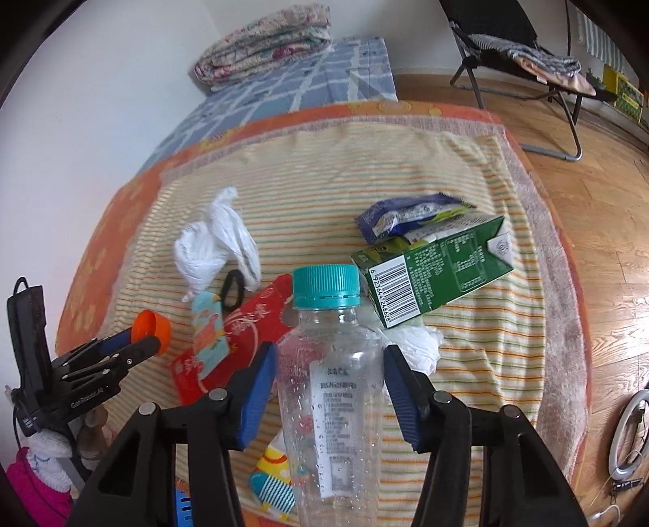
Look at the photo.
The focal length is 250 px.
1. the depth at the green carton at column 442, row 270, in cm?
14.7cm from the camera.
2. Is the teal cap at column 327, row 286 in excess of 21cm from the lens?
nope
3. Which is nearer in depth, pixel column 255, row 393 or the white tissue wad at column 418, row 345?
Pixel column 255, row 393 is closer.
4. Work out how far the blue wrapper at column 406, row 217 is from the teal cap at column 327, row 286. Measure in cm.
Roughly 12.1cm in a straight line.
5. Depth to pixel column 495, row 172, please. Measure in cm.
23.7cm from the camera.
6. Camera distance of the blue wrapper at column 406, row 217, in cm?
About 18.9cm.
